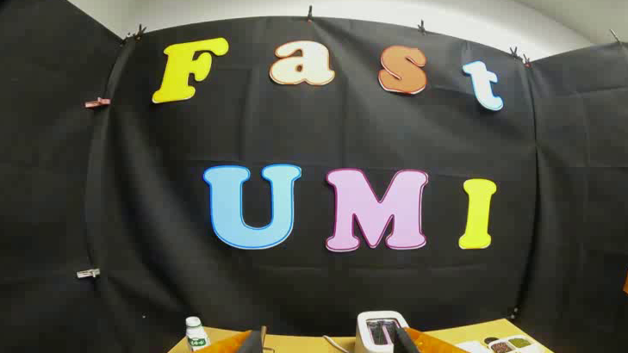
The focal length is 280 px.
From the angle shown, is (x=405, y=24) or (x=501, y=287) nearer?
(x=501, y=287)

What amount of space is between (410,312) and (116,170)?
1.335m

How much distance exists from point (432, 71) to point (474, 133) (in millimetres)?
331

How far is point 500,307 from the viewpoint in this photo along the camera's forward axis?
0.888m

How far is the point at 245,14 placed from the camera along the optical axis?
1064 mm

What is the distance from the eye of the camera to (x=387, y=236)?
0.923 metres

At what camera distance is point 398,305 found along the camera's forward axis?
0.898 metres

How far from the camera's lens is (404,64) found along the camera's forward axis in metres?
0.998

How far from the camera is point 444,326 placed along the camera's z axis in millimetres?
883

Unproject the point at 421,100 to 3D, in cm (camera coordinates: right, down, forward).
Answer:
(40.0, -34.1, 97.5)

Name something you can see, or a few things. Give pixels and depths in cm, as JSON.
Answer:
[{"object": "small white bottle", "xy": [196, 332], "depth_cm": 54.3}, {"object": "white toaster", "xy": [377, 349], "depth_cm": 48.2}]

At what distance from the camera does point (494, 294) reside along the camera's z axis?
896mm

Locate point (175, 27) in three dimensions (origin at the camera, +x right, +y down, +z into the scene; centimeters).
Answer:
(-66.9, -82.7, 102.2)

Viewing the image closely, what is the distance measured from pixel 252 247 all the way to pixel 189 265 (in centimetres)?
26.8

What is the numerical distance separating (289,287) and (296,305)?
0.279ft

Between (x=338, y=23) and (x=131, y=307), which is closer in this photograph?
(x=131, y=307)

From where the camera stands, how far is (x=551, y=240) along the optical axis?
84.3 centimetres
